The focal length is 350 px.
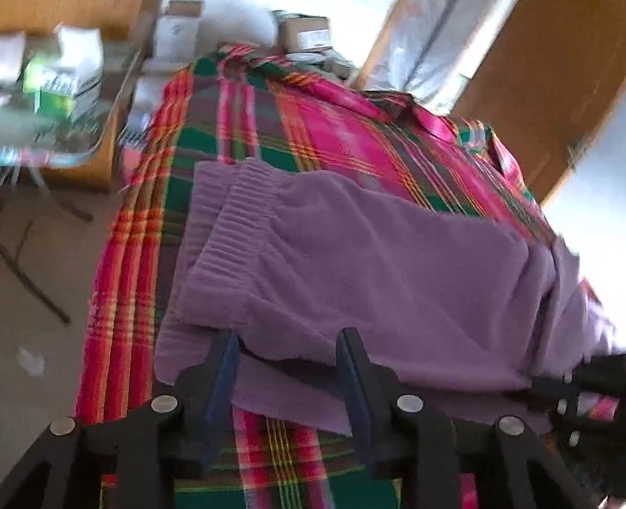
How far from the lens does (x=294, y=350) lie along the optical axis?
0.13 metres

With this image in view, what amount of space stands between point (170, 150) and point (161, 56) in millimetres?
1186

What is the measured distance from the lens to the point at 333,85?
544mm

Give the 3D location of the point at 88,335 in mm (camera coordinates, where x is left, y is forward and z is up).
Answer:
(100, 129, -38)

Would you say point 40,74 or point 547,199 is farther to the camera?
point 547,199

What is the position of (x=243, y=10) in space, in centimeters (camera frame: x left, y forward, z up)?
(27.2, 116.0, 102.1)

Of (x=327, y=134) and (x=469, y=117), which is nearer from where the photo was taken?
(x=327, y=134)

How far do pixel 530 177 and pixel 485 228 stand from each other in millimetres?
1445

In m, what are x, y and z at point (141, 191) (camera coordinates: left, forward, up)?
(0.116, 0.211, 0.043)

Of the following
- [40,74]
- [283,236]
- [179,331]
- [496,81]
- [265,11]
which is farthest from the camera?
[496,81]

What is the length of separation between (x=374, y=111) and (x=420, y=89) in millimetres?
1679

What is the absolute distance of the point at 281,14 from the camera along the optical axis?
1189 millimetres

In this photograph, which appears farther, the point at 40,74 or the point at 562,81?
the point at 562,81

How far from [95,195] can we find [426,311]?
1199mm

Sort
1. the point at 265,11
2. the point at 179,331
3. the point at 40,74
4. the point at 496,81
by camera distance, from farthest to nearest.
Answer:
the point at 496,81
the point at 265,11
the point at 40,74
the point at 179,331

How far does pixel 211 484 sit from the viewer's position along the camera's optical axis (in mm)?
111

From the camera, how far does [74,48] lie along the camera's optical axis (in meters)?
0.37

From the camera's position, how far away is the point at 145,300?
154 mm

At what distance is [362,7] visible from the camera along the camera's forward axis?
124.4 cm

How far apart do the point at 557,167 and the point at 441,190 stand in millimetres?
1248

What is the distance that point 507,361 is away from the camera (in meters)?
0.22

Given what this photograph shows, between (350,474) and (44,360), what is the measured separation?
2.739 ft

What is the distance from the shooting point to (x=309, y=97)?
471mm
